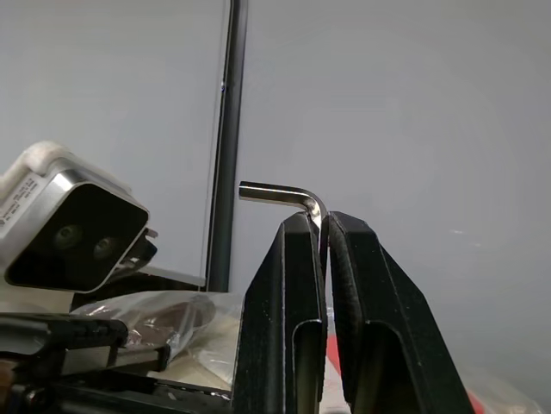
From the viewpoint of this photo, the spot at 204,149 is 818 mm away.
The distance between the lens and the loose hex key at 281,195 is 104 mm.
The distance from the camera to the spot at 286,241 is 77 mm.
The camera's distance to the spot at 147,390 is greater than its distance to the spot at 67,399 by 24 mm.
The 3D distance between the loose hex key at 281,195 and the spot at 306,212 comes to 10 mm.
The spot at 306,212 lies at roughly 99 mm from the camera.
